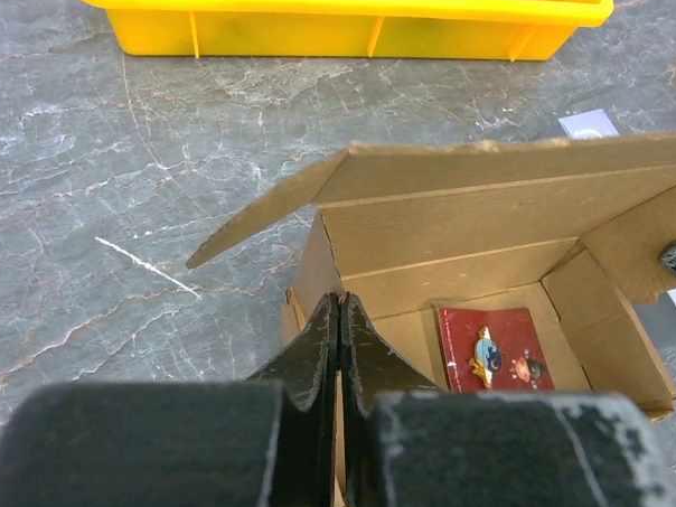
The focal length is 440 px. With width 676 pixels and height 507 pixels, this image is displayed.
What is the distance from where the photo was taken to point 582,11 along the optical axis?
315 mm

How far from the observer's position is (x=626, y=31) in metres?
0.420

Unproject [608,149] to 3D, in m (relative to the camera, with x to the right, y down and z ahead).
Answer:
(0.088, -0.034, 0.140)

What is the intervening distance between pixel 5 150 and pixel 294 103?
179 mm

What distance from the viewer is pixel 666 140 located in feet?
0.472

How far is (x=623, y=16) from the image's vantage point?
1.406ft

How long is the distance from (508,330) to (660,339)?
0.109 metres

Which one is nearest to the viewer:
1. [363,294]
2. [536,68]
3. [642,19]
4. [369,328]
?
[369,328]

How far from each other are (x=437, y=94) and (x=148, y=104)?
0.210 meters

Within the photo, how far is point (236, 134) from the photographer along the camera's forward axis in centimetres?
29.3

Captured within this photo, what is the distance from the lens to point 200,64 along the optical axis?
309 mm

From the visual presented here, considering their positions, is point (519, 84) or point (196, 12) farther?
point (519, 84)

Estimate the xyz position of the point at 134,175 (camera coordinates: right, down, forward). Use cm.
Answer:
(-12.4, -4.8, 26.9)

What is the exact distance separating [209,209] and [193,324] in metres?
0.071

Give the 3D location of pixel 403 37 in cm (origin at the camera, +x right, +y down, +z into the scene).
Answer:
(4.8, -15.9, 32.0)

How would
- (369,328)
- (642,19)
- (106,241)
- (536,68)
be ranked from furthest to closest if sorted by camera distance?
(642,19) → (536,68) → (106,241) → (369,328)

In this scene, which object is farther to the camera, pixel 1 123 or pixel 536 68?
pixel 536 68

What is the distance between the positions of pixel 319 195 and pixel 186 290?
0.496ft

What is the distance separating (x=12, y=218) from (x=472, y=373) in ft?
0.897

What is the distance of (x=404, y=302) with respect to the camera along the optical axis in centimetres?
25.1

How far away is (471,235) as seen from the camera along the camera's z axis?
197 mm

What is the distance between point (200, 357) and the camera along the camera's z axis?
0.238 m

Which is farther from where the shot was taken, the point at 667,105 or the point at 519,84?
the point at 667,105
